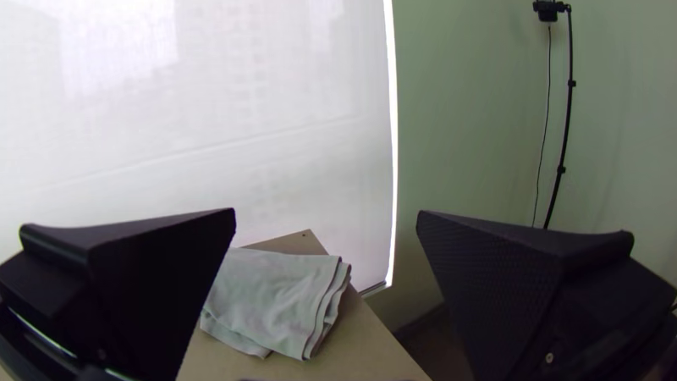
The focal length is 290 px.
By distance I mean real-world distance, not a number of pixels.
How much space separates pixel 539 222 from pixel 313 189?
3.298ft

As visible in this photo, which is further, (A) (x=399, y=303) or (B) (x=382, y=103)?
(A) (x=399, y=303)

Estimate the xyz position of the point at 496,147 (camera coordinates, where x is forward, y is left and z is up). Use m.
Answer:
(0.921, -0.563, 0.132)

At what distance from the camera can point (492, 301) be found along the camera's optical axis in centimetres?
6.3

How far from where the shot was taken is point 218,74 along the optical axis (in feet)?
1.608

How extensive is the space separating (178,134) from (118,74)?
17.4cm

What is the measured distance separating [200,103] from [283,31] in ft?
0.722

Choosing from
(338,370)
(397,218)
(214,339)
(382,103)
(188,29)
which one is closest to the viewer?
(338,370)

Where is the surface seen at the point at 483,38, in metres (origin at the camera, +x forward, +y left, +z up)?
(0.726, -0.458, 0.448)

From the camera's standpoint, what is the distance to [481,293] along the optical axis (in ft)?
0.221

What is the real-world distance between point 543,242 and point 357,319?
1.354 feet

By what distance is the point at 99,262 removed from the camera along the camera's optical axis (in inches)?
1.69

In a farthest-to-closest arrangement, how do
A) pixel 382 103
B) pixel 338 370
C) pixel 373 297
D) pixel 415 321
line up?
pixel 415 321 > pixel 373 297 > pixel 382 103 > pixel 338 370

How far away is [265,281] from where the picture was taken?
1.480ft

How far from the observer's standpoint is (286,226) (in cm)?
68.6

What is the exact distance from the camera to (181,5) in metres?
0.401

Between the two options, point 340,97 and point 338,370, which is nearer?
point 338,370

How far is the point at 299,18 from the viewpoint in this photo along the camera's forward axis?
0.513 metres

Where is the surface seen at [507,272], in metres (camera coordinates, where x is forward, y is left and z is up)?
(0.058, -0.039, -0.020)

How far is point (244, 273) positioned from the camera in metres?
0.468

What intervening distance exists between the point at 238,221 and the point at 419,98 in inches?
21.30

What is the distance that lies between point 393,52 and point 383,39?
4.2 cm

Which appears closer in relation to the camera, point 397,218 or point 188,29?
point 188,29
